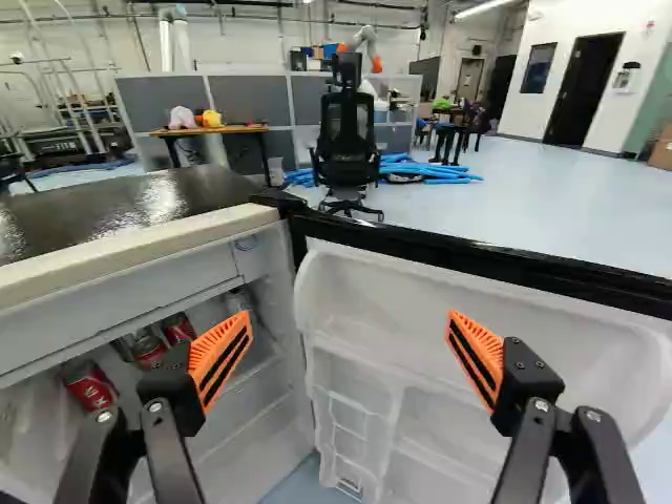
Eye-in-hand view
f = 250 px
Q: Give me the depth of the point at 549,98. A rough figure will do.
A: ~527 centimeters
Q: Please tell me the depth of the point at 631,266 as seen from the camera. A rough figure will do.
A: ~164 centimeters
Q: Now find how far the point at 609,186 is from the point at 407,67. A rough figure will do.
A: ~628 centimeters
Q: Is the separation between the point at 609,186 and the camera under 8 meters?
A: yep
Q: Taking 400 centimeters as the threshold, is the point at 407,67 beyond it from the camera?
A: yep
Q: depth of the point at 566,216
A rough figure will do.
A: ~231 centimeters
